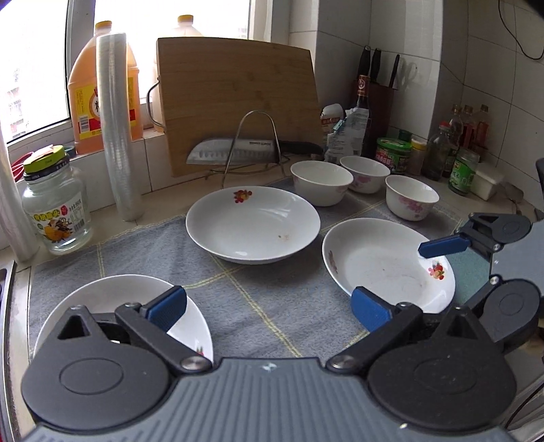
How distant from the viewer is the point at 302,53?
18.87 inches

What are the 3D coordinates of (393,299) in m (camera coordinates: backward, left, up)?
(-0.263, -0.146, -0.082)

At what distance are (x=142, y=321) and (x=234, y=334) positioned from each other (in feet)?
0.538

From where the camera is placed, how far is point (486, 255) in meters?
0.142

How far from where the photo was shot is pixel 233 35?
55.7cm

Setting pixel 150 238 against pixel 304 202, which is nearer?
pixel 150 238

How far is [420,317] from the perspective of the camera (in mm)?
83

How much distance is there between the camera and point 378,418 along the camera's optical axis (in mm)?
39

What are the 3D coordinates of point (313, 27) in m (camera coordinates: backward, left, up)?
(-0.500, -0.116, 0.523)

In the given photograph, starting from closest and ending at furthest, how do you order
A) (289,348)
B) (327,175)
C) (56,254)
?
1. (289,348)
2. (56,254)
3. (327,175)

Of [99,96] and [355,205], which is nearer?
[99,96]

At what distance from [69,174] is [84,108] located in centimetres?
13.2

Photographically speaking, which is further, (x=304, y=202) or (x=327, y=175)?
(x=327, y=175)

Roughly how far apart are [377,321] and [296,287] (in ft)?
0.599

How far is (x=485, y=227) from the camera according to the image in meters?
0.161

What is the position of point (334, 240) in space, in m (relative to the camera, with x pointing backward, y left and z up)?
(-0.318, -0.084, -0.016)

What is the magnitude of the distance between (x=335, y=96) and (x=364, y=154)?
7.54 inches

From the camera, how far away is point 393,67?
1.839 ft

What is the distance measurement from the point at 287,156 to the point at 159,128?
27.0 centimetres

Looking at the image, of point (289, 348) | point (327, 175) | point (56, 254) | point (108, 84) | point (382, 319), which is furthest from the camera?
point (327, 175)

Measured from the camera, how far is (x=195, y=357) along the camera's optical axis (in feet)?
0.205

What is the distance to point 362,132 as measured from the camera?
595mm

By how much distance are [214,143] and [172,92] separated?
0.384ft
